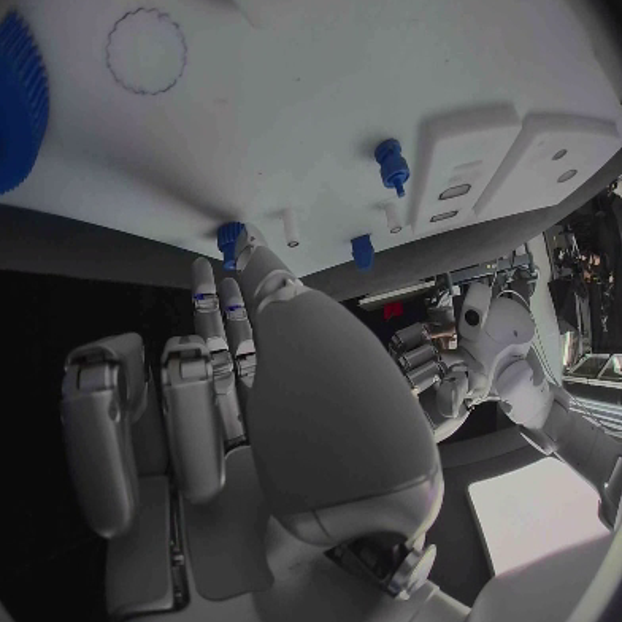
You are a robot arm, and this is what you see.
Question: distance from camera to point column 281, row 248, in centimeters? A rough figure will do.
Answer: 18 centimetres

Question: Determine whether point column 332, row 215 or point column 305, row 188 is closer to the camera.
Answer: point column 305, row 188

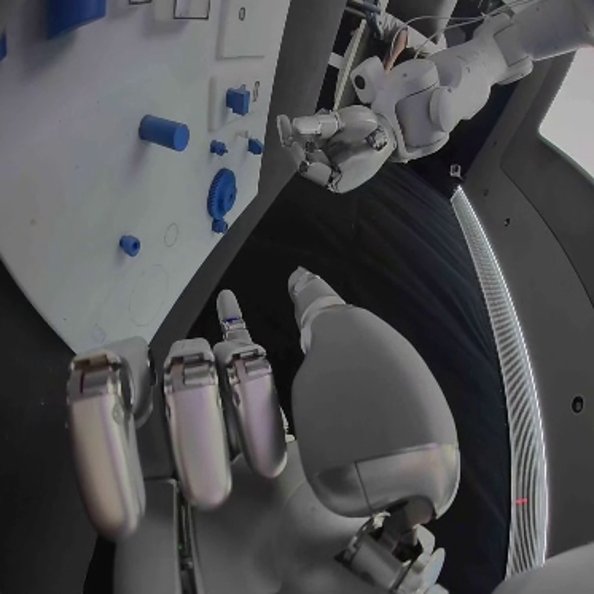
Question: distance from camera to point column 437, row 180, in centimeters? A rough figure will do.
Answer: 253 centimetres

Question: Determine whether point column 129, row 211 or point column 387, row 260 is closer to the camera.
Answer: point column 129, row 211

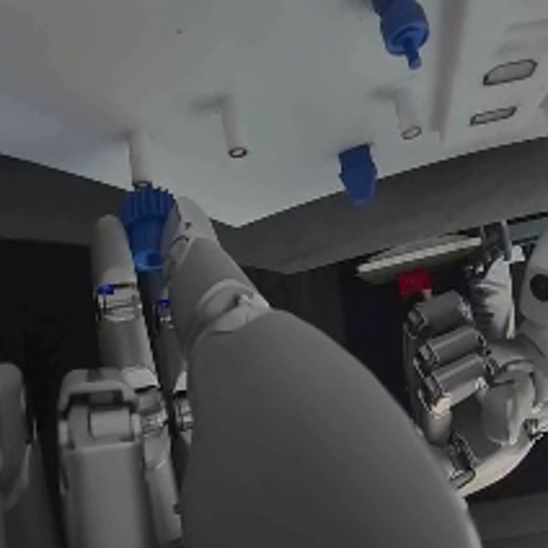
Question: distance from camera to point column 409, row 177, in centimeters? A rough figure will do.
Answer: 28 centimetres

Question: Determine whether point column 71, row 221 or point column 440, row 179 is closer to the camera.
Answer: point column 71, row 221

